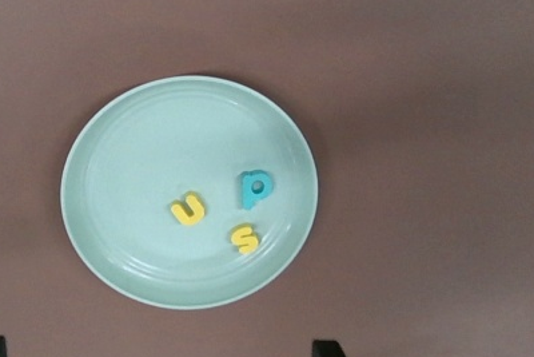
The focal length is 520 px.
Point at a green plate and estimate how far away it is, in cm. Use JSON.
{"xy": [175, 137], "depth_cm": 40.0}
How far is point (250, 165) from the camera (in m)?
0.412
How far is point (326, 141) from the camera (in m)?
0.412
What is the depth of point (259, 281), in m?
0.433
